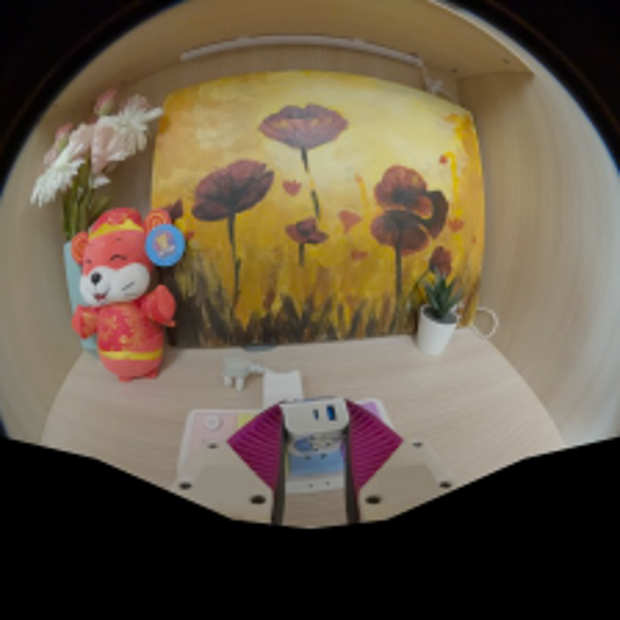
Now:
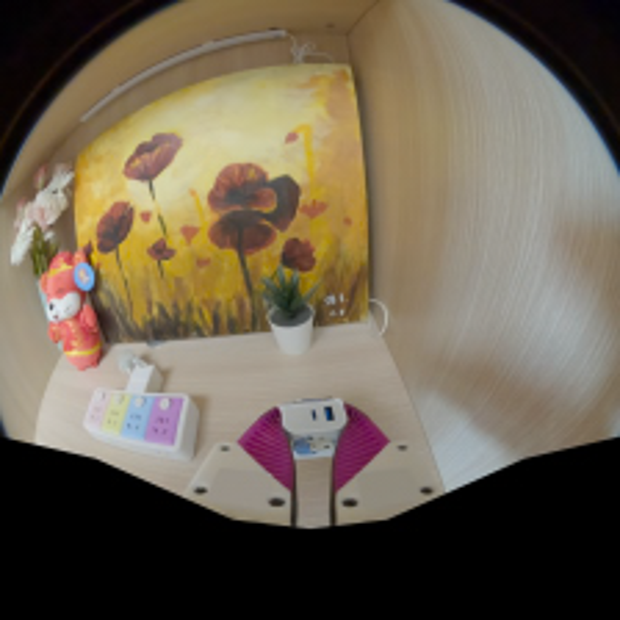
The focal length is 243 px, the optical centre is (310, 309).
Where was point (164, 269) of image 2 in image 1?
[307, 255]
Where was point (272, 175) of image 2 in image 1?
[430, 187]
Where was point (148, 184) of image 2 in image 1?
[300, 152]
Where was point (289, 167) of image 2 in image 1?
[442, 184]
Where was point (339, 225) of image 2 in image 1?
[468, 242]
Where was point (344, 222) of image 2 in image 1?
[472, 240]
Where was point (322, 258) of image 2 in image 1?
[456, 268]
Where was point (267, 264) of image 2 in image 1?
[417, 267]
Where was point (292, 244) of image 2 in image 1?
[438, 252]
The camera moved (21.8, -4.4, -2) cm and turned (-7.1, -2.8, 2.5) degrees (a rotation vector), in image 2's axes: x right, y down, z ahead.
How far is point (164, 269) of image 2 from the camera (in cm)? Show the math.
Same point in image 1: (307, 255)
Lens distortion: too large to triangulate
Depth by eye ≈ 30.3 cm
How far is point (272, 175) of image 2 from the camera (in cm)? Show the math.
Same point in image 1: (430, 187)
Lens distortion: too large to triangulate
Depth by eye ≈ 26.4 cm
